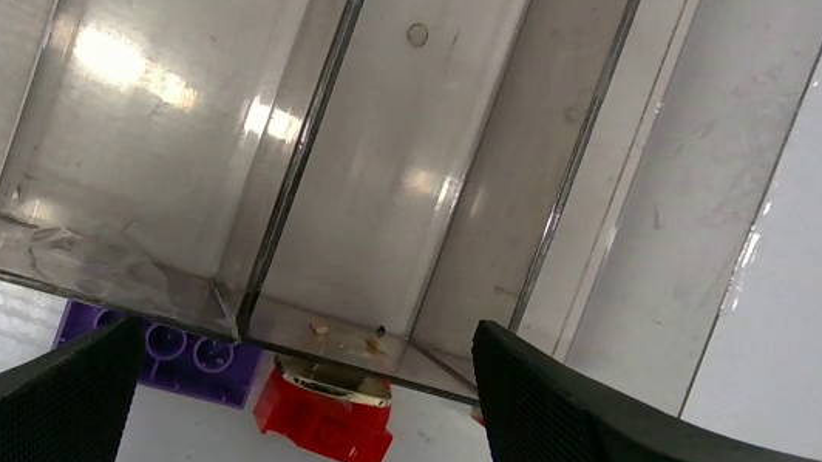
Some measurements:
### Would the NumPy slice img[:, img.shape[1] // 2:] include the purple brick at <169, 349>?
no

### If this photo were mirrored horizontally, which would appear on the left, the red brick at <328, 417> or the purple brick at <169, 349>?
the red brick

